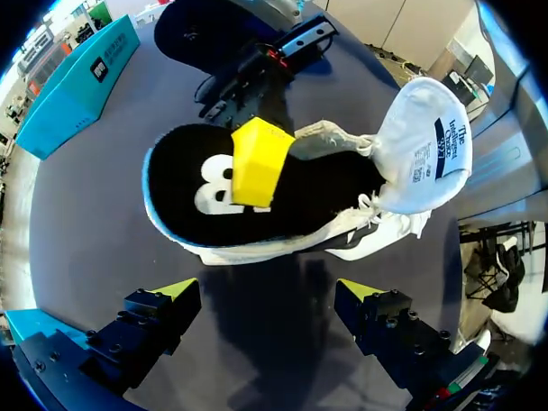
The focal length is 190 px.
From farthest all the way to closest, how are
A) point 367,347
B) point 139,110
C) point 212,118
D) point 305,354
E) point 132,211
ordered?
point 139,110, point 132,211, point 305,354, point 212,118, point 367,347

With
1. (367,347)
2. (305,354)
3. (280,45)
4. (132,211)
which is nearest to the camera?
(367,347)

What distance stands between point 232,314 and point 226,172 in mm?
161

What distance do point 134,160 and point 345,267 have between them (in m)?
0.310

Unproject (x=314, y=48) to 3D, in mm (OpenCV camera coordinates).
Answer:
(26, -99, 88)

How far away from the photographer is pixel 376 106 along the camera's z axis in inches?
10.30

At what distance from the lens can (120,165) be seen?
212 millimetres

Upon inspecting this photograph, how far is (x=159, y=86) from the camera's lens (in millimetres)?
254

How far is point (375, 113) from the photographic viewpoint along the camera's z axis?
10.12 inches

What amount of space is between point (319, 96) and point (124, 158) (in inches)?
12.26

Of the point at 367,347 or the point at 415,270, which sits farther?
the point at 415,270

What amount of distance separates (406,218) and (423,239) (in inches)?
4.30

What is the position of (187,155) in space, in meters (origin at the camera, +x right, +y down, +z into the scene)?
(-0.037, -0.022, 0.074)

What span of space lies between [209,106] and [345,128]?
0.618ft

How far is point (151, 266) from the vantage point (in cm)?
18.3

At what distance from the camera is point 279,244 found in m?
0.111

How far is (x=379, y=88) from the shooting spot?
27.8 centimetres

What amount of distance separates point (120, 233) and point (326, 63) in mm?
446

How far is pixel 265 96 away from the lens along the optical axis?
0.084 m

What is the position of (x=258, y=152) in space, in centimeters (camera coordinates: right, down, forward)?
(-0.7, -2.3, 8.1)

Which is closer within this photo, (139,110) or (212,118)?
(212,118)

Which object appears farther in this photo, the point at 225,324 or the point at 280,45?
the point at 225,324

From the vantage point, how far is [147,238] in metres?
0.191
